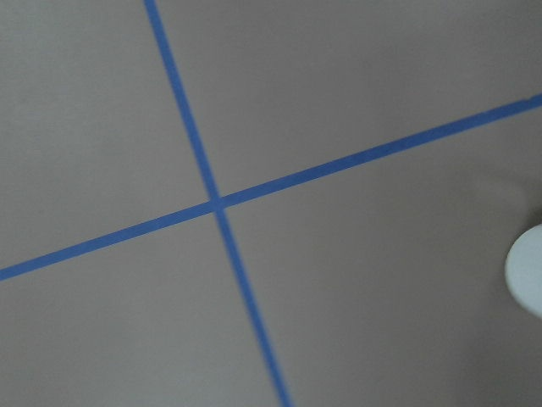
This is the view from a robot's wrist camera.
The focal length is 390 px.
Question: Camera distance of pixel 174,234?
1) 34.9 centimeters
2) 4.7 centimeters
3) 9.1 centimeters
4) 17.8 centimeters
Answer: 1) 34.9 centimeters

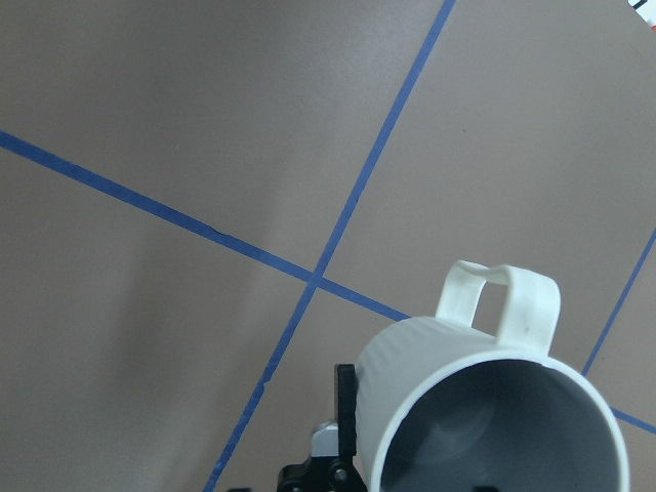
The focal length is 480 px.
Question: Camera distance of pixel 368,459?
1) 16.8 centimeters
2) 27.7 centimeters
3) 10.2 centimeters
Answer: 1) 16.8 centimeters

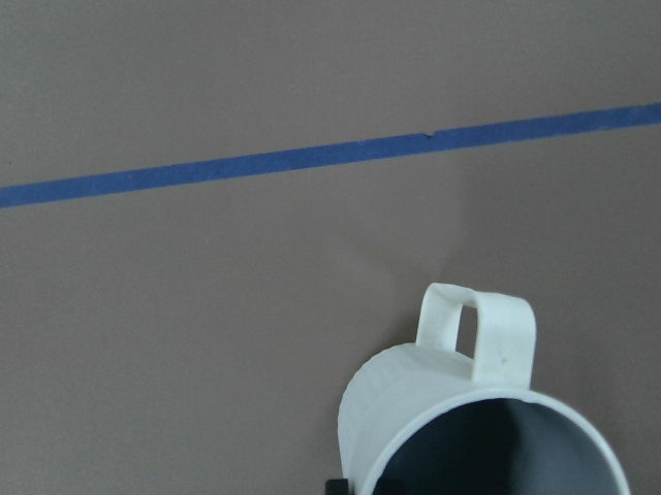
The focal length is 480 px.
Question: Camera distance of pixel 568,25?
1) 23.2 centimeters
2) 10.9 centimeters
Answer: 1) 23.2 centimeters

